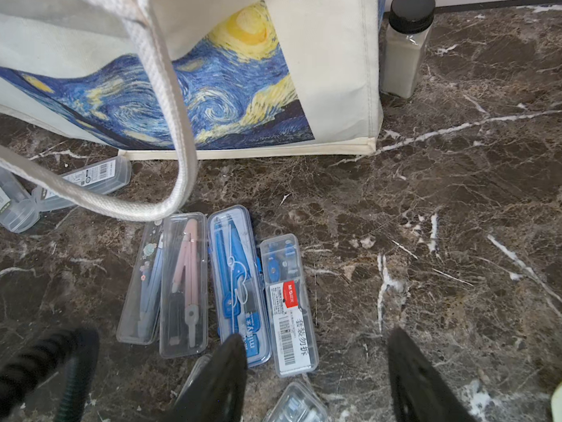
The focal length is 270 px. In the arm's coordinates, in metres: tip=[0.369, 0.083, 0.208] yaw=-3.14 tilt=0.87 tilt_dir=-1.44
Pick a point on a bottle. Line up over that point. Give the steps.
Bottle: pixel (407, 44)
Where the gripper would land: (345, 324)
Gap right in the picture ~ 0.074 m
Gap up in the picture ~ 0.245 m
Picture right, in the arm's axes = (cos(yaw), sin(yaw)) = (cos(-3.14), sin(-3.14)) = (-1.000, -0.002)
Picture up, in the arm's axes = (-sin(yaw), cos(yaw)) = (0.002, -1.000)
Move = gap right * picture right + gap up * picture up = 0.074 * (-1.000, -0.002) + 0.245 * (0.002, -1.000) = (-0.074, -0.245) m
New position = tip + move = (0.369, 0.083) + (-0.074, -0.245) = (0.295, -0.162) m
Distance to move = sqrt((-0.074)**2 + (-0.245)**2) = 0.256 m
Lined up before moving (within 0.02 m)? 0.256 >= 0.02, so no
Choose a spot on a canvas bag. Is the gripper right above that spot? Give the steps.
Canvas bag: pixel (306, 56)
Where the gripper would land: (345, 324)
Gap right in the picture ~ -0.013 m
Gap up in the picture ~ 0.158 m
Picture right, in the arm's axes = (cos(yaw), sin(yaw)) = (cos(-3.14), sin(-3.14)) = (-1.000, -0.002)
Picture up, in the arm's axes = (-sin(yaw), cos(yaw)) = (0.002, -1.000)
Move = gap right * picture right + gap up * picture up = -0.013 * (-1.000, -0.002) + 0.158 * (0.002, -1.000) = (0.013, -0.158) m
New position = tip + move = (0.369, 0.083) + (0.013, -0.158) = (0.382, -0.075) m
Distance to move = sqrt(0.013**2 + (-0.158)**2) = 0.159 m
Lined up (within 0.02 m)? 0.159 >= 0.02, so no
